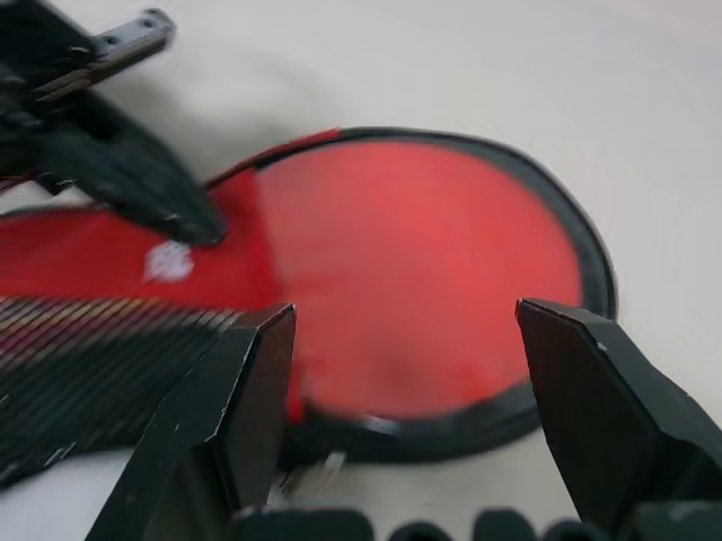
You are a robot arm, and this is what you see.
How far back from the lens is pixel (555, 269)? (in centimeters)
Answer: 20 centimeters
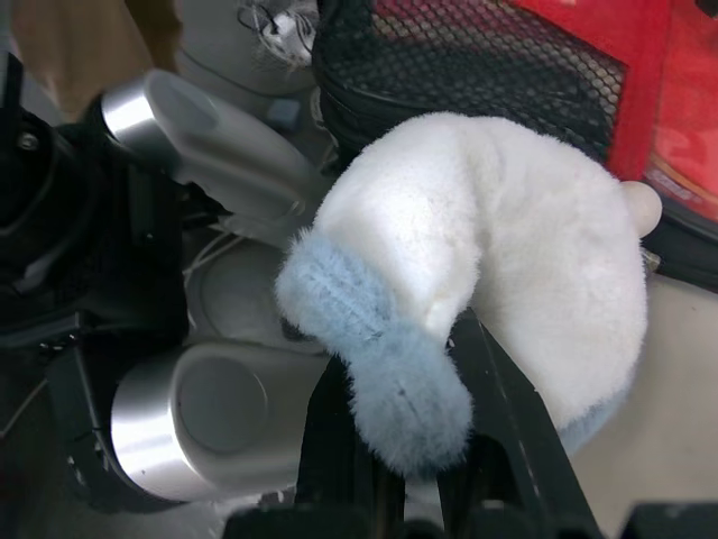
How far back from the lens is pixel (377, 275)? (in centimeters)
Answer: 7 centimeters
